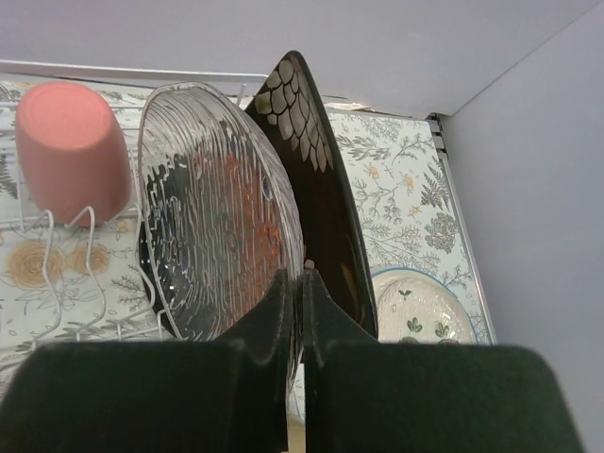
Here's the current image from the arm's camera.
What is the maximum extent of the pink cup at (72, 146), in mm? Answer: 111 mm
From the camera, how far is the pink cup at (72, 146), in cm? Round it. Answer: 23 cm
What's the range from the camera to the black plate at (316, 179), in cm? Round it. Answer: 24 cm
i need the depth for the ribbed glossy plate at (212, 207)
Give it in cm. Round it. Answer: 19 cm
